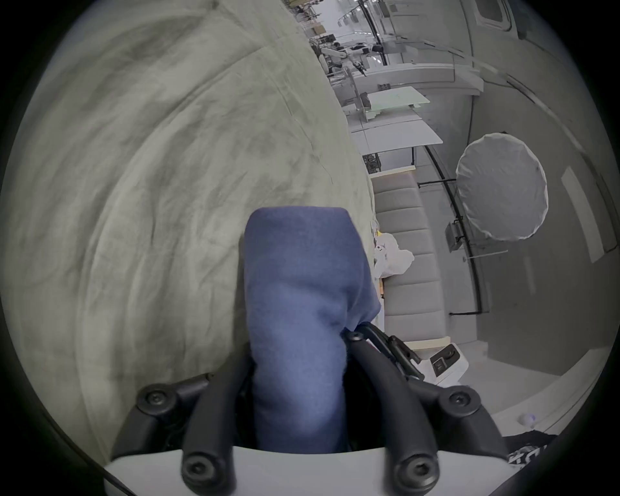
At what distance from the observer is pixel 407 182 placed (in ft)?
3.59

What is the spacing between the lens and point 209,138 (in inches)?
3.95

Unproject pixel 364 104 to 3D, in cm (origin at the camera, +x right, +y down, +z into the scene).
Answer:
(105.0, -281.8, 276.0)

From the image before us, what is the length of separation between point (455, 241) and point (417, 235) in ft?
20.27

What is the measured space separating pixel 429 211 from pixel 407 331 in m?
7.40

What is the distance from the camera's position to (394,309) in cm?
88.0

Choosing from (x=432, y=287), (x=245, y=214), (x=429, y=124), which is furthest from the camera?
(x=429, y=124)

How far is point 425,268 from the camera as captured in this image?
87.7 centimetres

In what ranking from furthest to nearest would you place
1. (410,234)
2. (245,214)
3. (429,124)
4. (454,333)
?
(429,124), (454,333), (410,234), (245,214)

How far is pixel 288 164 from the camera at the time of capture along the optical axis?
205 millimetres

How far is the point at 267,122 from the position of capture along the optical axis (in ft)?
0.55

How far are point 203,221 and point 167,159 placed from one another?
1.74 inches

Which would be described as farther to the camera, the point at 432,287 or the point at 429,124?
the point at 429,124

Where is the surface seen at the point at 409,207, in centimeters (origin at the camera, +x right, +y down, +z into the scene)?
(63.0, -25.9, 103.3)

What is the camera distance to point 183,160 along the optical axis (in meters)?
0.08

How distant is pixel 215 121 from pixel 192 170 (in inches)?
1.92

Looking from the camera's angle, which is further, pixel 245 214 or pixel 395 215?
pixel 395 215

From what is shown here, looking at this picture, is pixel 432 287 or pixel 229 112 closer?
pixel 229 112

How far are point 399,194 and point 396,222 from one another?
0.21 m

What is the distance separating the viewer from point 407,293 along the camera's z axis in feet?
2.88

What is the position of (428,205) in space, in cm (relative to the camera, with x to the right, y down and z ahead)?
(496.1, -180.1, 652.9)

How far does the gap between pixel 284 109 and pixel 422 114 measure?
300.38 inches

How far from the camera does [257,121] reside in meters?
0.15
